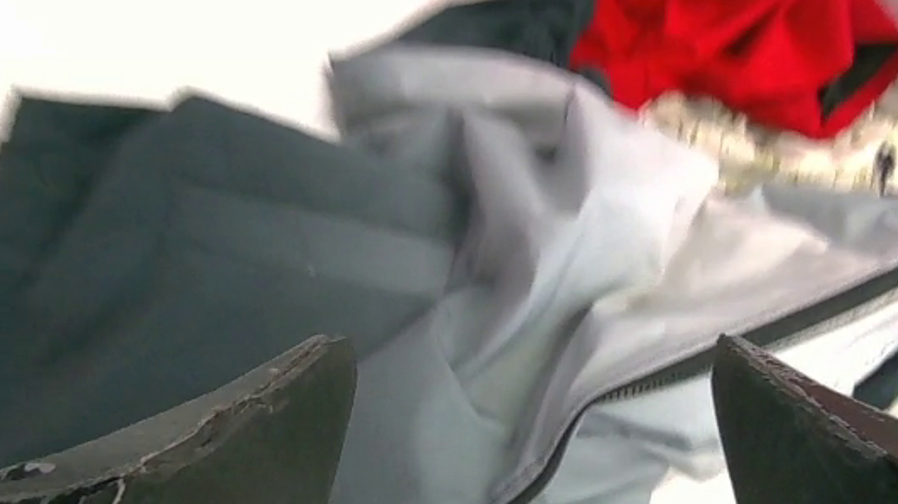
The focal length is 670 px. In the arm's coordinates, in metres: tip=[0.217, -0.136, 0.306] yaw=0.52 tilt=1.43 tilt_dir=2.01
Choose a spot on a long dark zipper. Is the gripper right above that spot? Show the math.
Long dark zipper: pixel (870, 290)
Where the gripper would land: (368, 474)
Error right in the picture ≈ 0.237 m
Error up in the picture ≈ 0.111 m
Picture right, in the arm's axes = (cos(yaw), sin(yaw)) = (cos(0.52), sin(0.52)) = (0.868, 0.497)
Picture up, in the arm's axes = (-sin(yaw), cos(yaw)) = (-0.497, 0.868)
Move = error right × picture right + error up × picture up = 0.237 × (0.868, 0.497) + 0.111 × (-0.497, 0.868) = (0.151, 0.214) m
New position = tip + move = (0.217, -0.136) + (0.151, 0.214) = (0.368, 0.078) m
Distance to move = √(0.151² + 0.214²) = 0.262 m
Lined up (within 0.02 m)? 0.262 ≥ 0.02, so no
